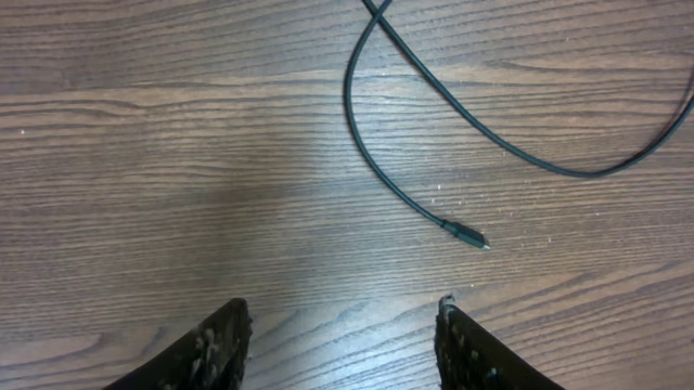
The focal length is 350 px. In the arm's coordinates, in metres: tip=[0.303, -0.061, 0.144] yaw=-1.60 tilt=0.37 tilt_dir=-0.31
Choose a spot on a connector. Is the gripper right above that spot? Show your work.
Connector: pixel (463, 233)
Where the gripper would land: (323, 222)
Gap right in the image ≈ 0.101 m
Gap up in the image ≈ -0.009 m
Image right, in the arm's axes = (cos(yaw), sin(yaw)) = (cos(-1.60), sin(-1.60)) = (-0.029, -1.000)
Image up, in the arm's axes = (-sin(yaw), cos(yaw)) = (1.000, -0.029)
Move = gap right · image right + gap up · image up = 0.101 · (-0.029, -1.000) + (-0.009) · (1.000, -0.029) = (-0.012, -0.101) m
New position = tip + move = (0.303, -0.061) + (-0.012, -0.101) = (0.291, -0.162) m
Distance to move = √((-0.012)² + (-0.101)²) = 0.102 m
Lined up (within 0.02 m)? 0.102 ≥ 0.02, so no
